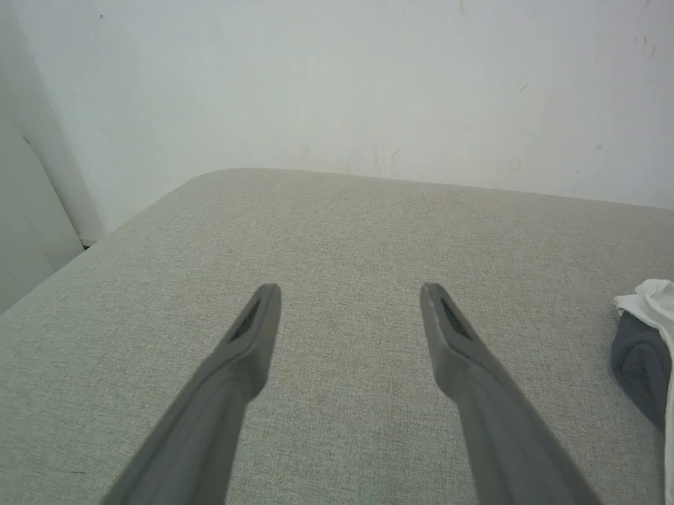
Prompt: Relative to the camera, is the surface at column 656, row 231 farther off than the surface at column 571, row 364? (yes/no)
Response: Yes

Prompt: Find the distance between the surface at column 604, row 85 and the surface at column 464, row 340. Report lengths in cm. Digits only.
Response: 65.8

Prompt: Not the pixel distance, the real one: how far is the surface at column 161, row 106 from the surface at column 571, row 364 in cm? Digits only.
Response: 81.2

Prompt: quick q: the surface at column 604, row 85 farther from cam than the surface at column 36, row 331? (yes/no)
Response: Yes

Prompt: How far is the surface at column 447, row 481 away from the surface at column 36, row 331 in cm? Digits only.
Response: 31.6

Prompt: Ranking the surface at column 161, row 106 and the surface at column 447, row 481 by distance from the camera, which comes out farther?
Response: surface at column 161, row 106

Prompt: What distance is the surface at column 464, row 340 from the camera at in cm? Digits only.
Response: 7.7

